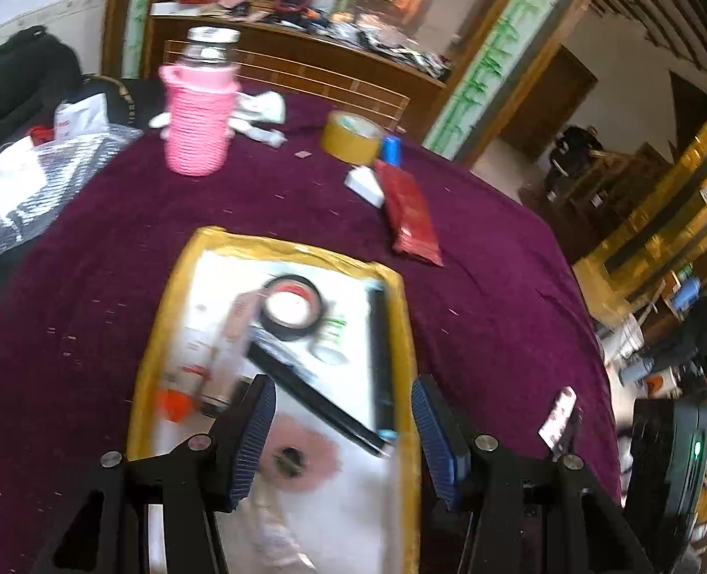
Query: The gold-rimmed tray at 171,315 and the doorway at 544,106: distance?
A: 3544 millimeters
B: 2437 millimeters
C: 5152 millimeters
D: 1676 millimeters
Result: C
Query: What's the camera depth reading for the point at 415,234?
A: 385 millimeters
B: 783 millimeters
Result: A
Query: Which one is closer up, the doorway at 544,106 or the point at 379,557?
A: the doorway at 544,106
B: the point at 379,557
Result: B
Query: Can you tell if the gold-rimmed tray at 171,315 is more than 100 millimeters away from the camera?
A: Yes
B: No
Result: A
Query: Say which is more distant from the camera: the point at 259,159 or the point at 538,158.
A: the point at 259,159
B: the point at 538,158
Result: B
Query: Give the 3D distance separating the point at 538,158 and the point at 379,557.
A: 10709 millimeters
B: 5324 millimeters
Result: B
